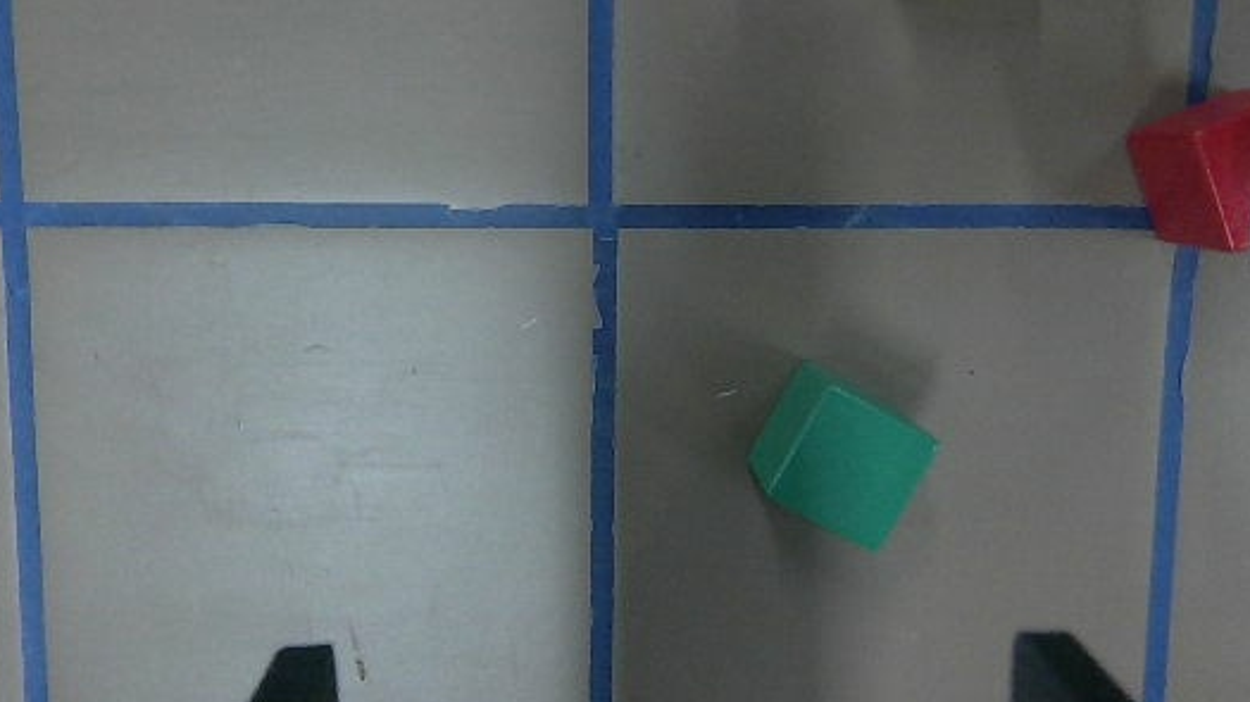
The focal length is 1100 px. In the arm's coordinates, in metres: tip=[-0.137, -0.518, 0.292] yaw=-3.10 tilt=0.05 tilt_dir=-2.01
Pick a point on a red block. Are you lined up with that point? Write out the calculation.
Red block: at (1248, 146)
Going straight down, the gripper lands at: (599, 357)
Offset right in the picture: about 0.236 m
Offset up in the picture: about 0.079 m
Picture right, in the arm's axes = (cos(yaw), sin(yaw)) = (cos(-3.10), sin(-3.10)) = (-0.999, -0.042)
Picture up, in the arm's axes = (-sin(yaw), cos(yaw)) = (0.042, -0.999)
Move = offset right * picture right + offset up * picture up = 0.236 * (-0.999, -0.042) + 0.079 * (0.042, -0.999) = (-0.232, -0.089) m
Target = tip + move = (-0.137, -0.518) + (-0.232, -0.089) = (-0.369, -0.607) m
Length of the move = sqrt((-0.232)^2 + (-0.089)^2) = 0.248 m
Lined up (within 0.02 m)? 0.248 >= 0.02, so no
